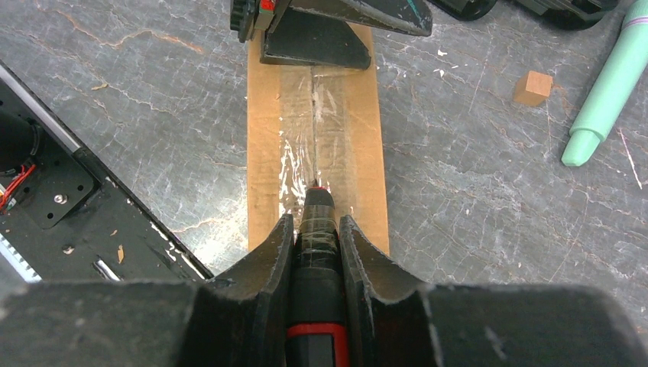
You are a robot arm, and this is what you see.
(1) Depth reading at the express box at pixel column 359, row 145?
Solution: Close to 23.6 cm.
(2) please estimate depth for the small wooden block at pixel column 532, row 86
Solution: Its depth is about 34.3 cm.
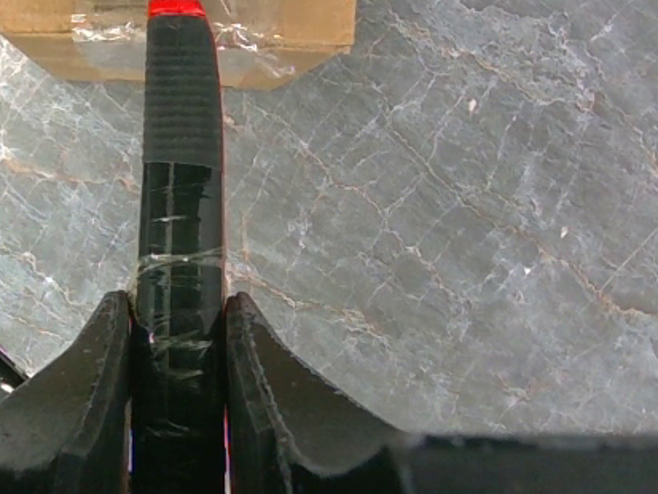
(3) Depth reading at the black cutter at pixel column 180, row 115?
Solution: Close to 13.8 cm.
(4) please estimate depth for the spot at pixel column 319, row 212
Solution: Its depth is about 31.1 cm.
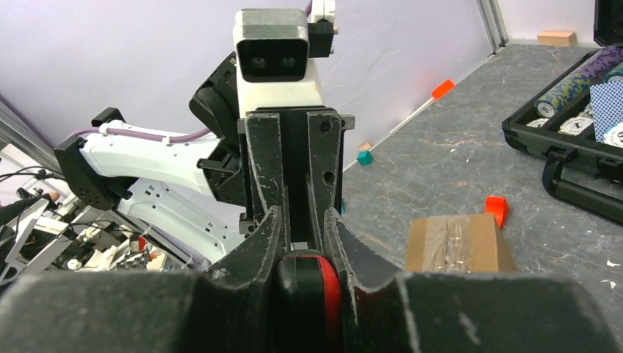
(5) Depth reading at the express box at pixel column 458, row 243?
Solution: Close to 34.0 cm.
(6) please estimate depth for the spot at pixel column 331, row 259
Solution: Its depth is about 9.1 cm.
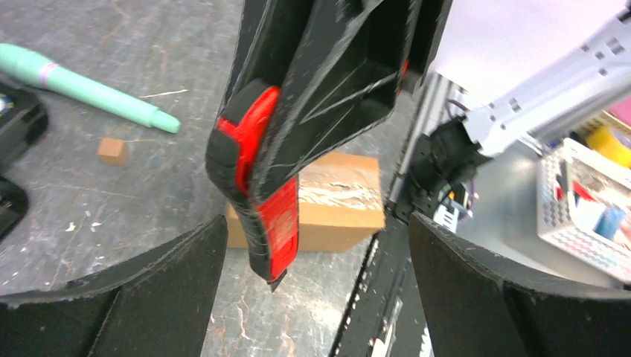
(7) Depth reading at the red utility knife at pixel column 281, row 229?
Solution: Close to 17.6 cm.
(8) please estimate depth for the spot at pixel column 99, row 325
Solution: Its depth is about 6.2 cm.
